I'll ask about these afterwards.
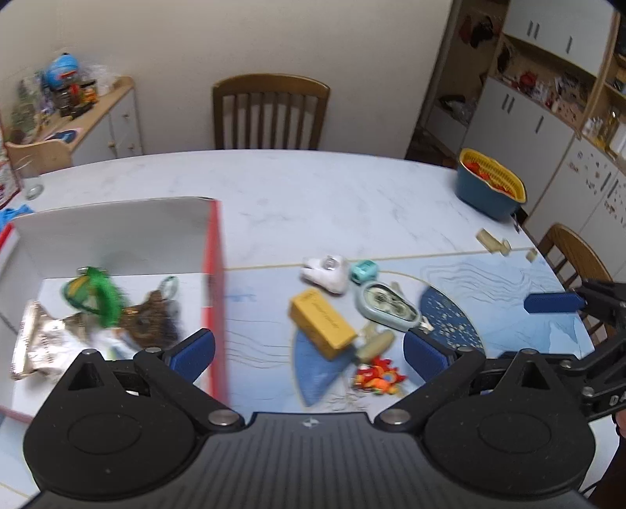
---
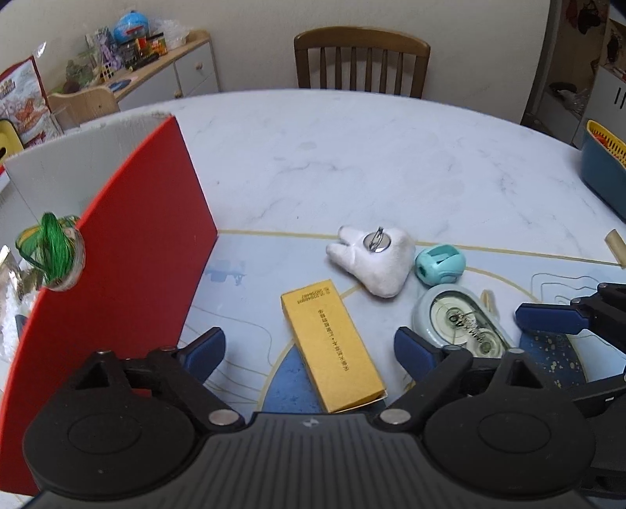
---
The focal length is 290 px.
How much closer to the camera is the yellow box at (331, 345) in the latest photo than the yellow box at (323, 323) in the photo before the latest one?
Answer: 142 mm.
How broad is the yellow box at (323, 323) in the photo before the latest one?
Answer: 40 mm.
